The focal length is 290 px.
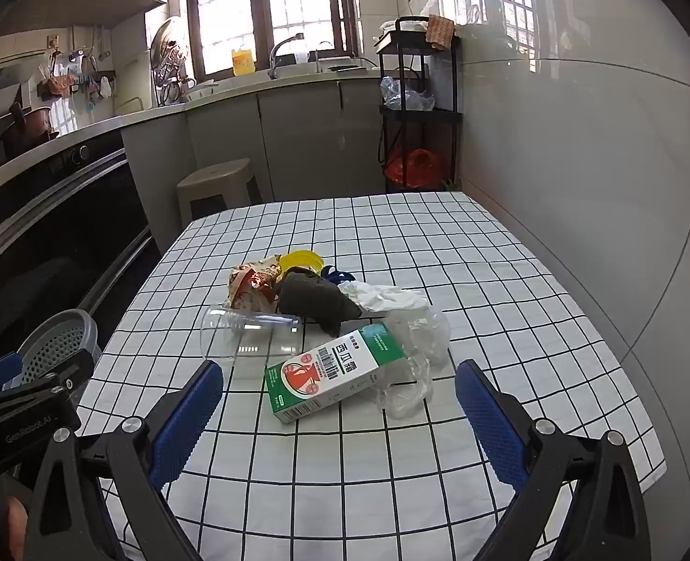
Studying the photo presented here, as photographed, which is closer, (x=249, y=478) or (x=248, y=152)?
(x=249, y=478)

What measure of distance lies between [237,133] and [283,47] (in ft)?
2.662

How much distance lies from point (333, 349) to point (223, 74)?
6.565 ft

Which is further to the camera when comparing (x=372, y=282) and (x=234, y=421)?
(x=372, y=282)

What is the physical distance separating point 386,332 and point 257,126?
3.872ft

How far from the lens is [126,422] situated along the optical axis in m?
0.060

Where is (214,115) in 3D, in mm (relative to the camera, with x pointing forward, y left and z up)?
(1040, 576, 739)

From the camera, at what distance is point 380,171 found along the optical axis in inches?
48.73

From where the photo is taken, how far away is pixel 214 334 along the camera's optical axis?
329 mm

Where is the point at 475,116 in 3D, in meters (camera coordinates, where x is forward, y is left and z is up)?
(0.693, -0.388, 0.488)

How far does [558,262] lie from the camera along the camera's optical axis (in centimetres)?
46.9

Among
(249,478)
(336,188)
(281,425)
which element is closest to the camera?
(249,478)

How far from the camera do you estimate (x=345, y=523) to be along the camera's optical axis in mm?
156

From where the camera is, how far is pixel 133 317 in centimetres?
36.3

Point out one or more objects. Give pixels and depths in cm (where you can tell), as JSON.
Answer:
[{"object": "yellow lid", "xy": [300, 261]}, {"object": "clear plastic cup", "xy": [248, 336]}, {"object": "tiled wall", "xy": [596, 181]}, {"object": "checked tablecloth", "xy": [502, 270], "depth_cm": 38.7}, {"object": "printed snack wrapper", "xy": [253, 284], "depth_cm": 28.7}, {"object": "dark crumpled rag", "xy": [314, 303], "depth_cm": 29.2}]

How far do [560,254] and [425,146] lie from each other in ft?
2.803

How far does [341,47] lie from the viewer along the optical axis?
4.546 feet

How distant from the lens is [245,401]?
25.2 cm
